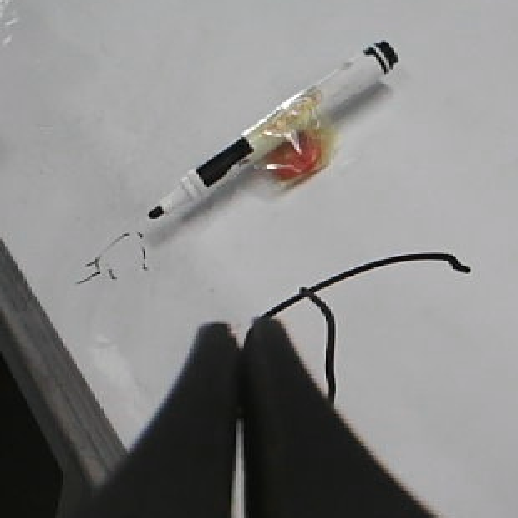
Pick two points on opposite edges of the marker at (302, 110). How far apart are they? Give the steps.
Actual span ≈ 14.4 cm
Edges: (152, 209), (393, 51)
Span in pixels = sqrt((393 - 152)^2 + (209 - 51)^2) = 288 px
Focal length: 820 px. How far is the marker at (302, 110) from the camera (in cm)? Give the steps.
Distance from the camera = focal length * actual span / span in pixels = 820 * 14.4 / 288 = 41.0 cm
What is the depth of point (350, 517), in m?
0.068
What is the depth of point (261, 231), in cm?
38.3
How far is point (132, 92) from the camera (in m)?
0.473
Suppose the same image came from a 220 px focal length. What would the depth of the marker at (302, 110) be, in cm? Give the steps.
Distance from the camera = focal length * actual span / span in pixels = 220 * 14.4 / 288 = 11.0 cm
